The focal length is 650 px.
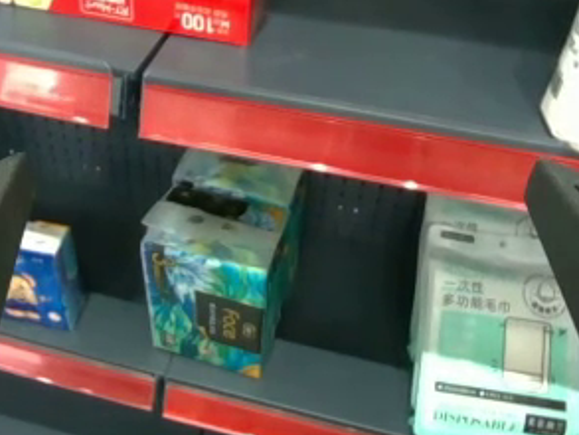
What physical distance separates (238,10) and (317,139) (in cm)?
11.8

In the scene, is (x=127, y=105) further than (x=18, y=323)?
No

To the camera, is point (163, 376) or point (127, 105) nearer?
point (127, 105)

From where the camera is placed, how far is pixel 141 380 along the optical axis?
68.9 centimetres

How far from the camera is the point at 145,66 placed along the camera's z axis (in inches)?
18.29

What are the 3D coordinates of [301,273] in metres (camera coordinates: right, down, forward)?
(0.013, 0.069, 0.810)

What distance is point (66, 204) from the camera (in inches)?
33.31

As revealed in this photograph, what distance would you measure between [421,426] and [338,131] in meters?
0.371

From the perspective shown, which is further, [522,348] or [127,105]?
[522,348]

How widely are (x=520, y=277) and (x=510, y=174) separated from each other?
12.08 inches

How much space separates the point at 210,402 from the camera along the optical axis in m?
0.684

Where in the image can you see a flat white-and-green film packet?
(502, 333)

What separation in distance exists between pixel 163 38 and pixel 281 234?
22.8 cm

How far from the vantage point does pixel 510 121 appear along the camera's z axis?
0.450 metres

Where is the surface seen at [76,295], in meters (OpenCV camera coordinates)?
(-0.236, 0.086, 0.705)

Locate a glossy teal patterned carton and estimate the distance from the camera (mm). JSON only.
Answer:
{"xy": [226, 267], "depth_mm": 602}

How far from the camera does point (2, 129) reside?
2.658 feet

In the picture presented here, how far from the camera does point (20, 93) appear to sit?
1.495 ft

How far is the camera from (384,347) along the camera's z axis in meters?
0.767
